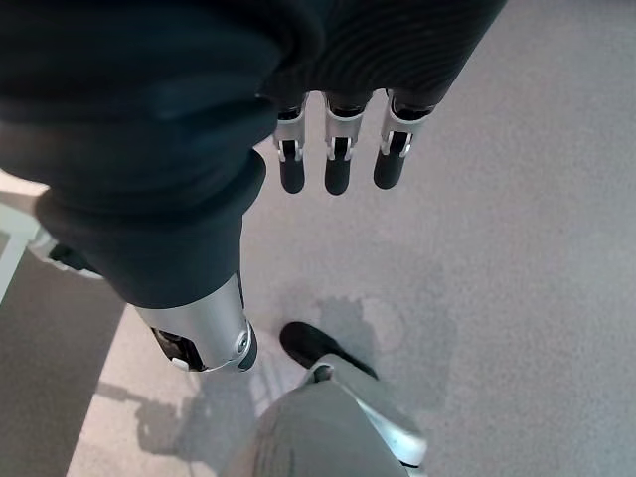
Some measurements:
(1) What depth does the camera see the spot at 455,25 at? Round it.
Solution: The camera is 7 centimetres from the spot at 455,25.
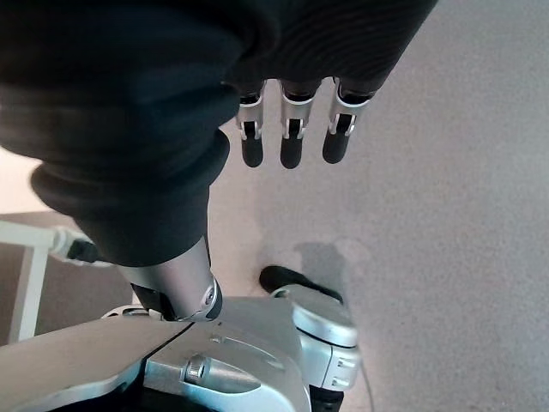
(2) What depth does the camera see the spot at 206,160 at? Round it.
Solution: The camera is 8 centimetres from the spot at 206,160.
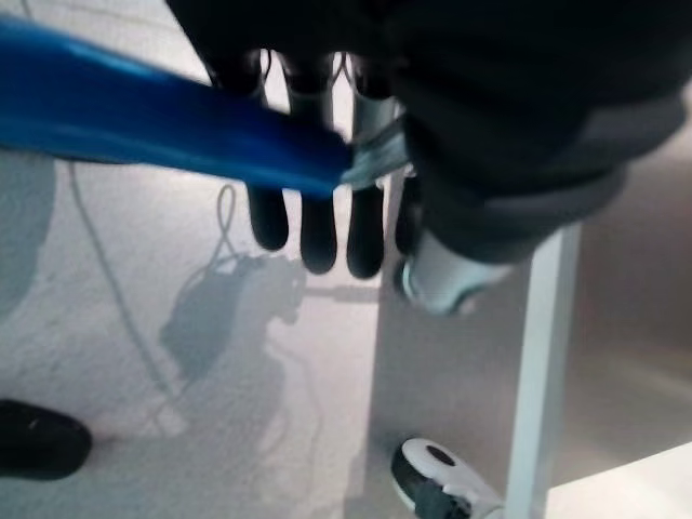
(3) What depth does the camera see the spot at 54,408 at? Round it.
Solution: The camera is 36 centimetres from the spot at 54,408.
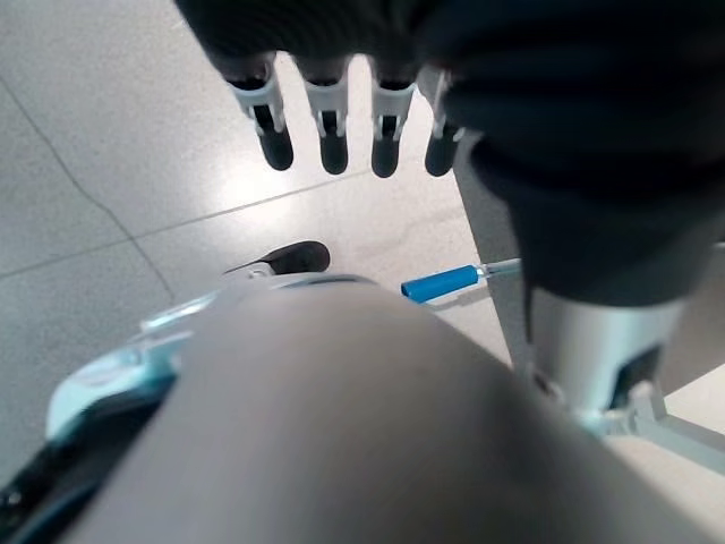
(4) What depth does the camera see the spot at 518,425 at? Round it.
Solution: The camera is 9 centimetres from the spot at 518,425.
